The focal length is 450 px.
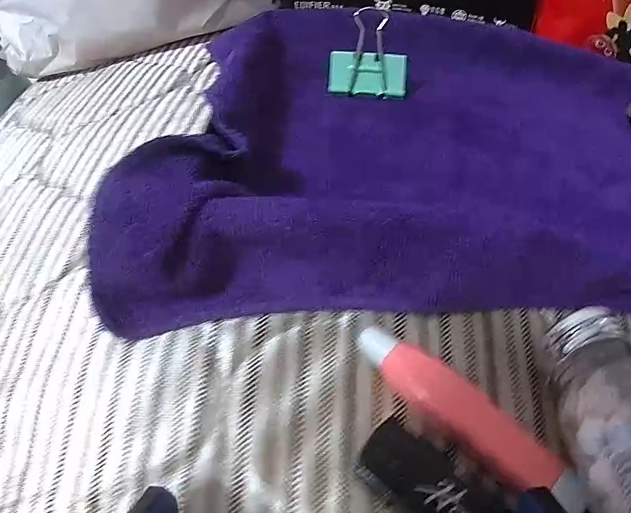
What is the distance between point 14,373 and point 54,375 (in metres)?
0.022

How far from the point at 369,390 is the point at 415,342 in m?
0.024

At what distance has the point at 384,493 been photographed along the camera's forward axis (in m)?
0.108

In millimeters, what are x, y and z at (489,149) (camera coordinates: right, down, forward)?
(86, -59, 213)

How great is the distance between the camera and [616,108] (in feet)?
0.866

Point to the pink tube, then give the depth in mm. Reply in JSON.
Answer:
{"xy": [459, 414], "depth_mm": 119}

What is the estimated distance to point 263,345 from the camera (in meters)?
0.147

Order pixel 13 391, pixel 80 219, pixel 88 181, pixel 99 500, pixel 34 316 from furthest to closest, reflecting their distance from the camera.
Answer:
pixel 88 181, pixel 80 219, pixel 34 316, pixel 13 391, pixel 99 500

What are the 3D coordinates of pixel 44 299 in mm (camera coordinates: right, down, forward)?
(-116, 11, 166)

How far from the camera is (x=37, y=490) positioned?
11.3 cm

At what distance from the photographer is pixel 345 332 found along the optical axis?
0.490ft

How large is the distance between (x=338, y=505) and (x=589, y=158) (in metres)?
0.224

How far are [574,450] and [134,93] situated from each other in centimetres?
31.8

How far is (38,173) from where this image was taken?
231 mm

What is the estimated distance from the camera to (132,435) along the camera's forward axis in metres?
0.126

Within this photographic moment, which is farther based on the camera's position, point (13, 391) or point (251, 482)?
point (13, 391)

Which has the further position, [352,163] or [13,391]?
[352,163]

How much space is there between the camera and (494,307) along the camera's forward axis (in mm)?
152
